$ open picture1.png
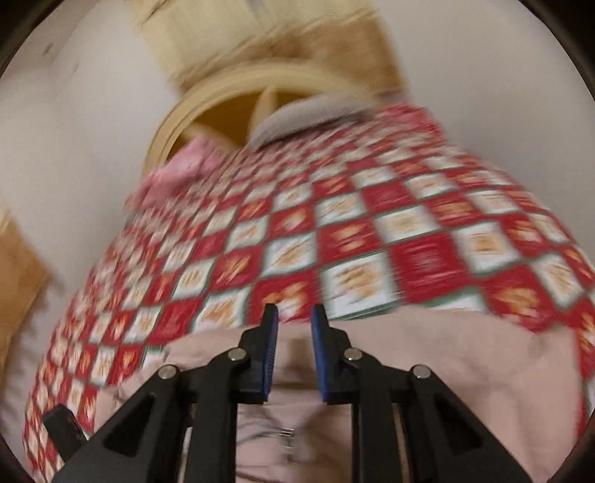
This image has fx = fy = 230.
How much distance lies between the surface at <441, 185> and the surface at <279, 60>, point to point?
47.6 in.
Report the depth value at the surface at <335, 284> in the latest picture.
10.5 in.
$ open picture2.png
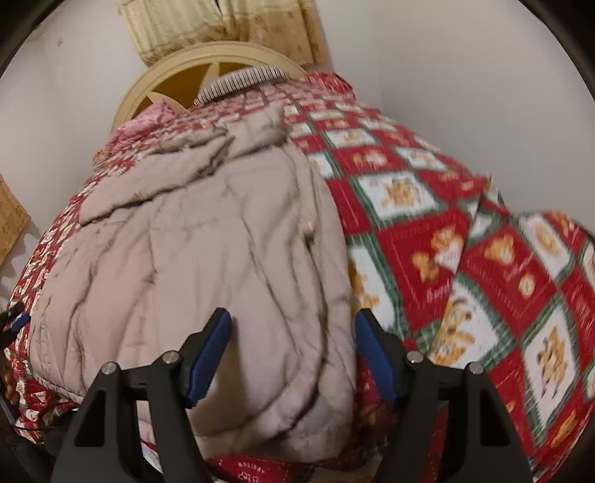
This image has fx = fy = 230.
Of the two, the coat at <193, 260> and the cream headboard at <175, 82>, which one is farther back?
The cream headboard.
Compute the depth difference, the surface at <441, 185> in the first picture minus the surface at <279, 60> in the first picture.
-24.1 in.
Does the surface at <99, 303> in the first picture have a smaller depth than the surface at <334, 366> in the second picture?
No.
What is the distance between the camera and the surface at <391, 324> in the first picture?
6.8 in.
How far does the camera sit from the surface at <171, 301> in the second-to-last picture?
13.8 in.
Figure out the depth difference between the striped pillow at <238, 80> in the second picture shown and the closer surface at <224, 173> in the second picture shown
32.3 in.
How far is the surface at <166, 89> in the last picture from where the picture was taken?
48.1 in.
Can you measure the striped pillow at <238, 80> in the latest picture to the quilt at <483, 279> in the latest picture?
59.9 in.
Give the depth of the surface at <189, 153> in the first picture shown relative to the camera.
44.4 in.
